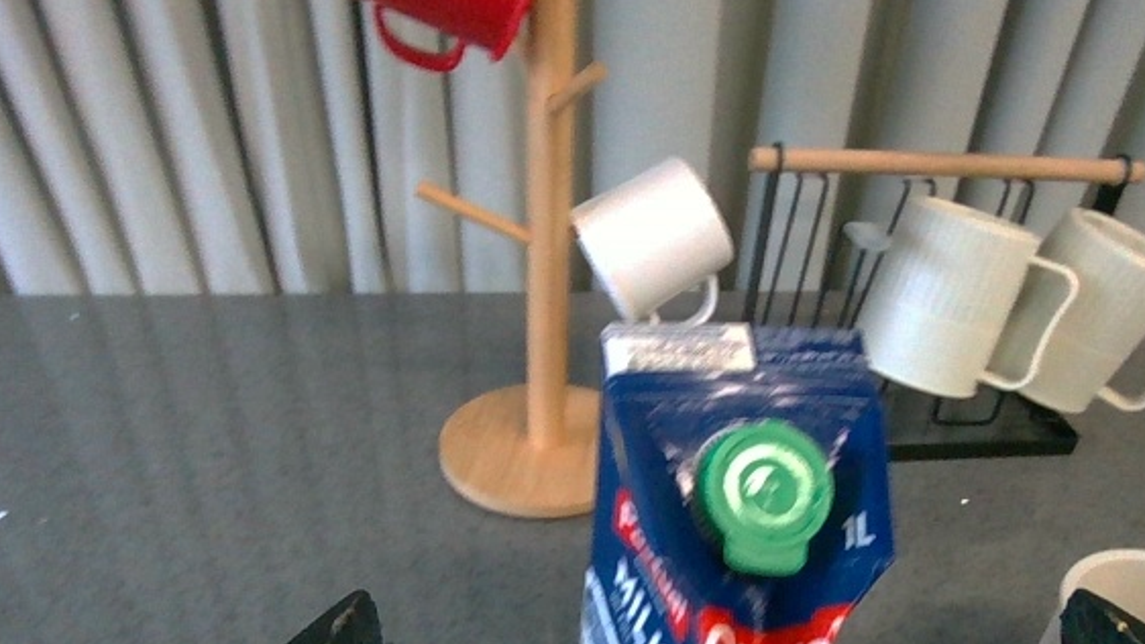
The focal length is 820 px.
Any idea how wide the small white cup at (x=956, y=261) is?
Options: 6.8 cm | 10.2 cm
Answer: 10.2 cm
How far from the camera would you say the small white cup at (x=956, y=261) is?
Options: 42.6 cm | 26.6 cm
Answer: 42.6 cm
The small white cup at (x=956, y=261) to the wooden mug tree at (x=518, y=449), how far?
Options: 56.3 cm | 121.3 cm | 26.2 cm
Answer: 26.2 cm
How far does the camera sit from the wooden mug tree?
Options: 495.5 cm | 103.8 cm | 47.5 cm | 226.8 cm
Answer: 47.5 cm
